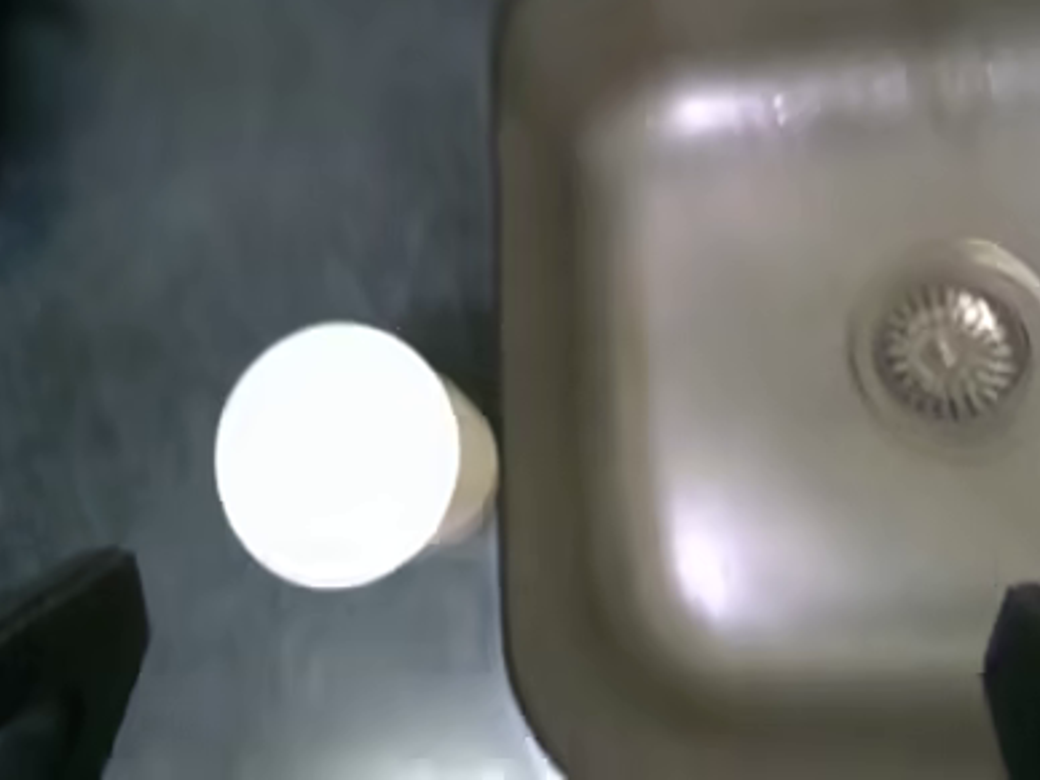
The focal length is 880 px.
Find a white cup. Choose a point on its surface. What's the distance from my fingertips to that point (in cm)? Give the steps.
Where the fingertips would meet: at (566, 576), depth ≈ 9.9 cm
White cup: at (357, 443), depth ≈ 25.0 cm
Forward = object depth − fingertip depth = 25.0 − 9.9 = 15.1 cm
Right of the fingertips ≈ -5.9 cm
Down from the fingertips ≈ 0.9 cm
Straight-line distance = √(forward² + right² + down²) = √(15.1² + (-5.9)² + 0.9²) = 16.2 cm
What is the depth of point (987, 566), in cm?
31.4
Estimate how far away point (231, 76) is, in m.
0.391
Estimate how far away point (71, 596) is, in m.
0.086
